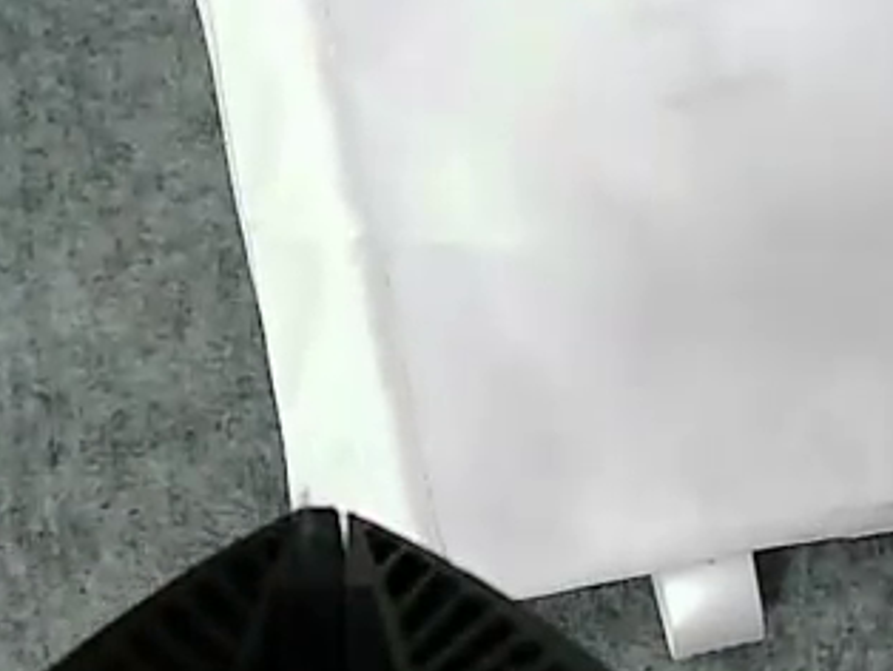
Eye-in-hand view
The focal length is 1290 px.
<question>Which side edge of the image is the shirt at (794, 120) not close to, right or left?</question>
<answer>left</answer>
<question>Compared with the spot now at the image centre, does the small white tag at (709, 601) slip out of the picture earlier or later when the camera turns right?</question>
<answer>later</answer>
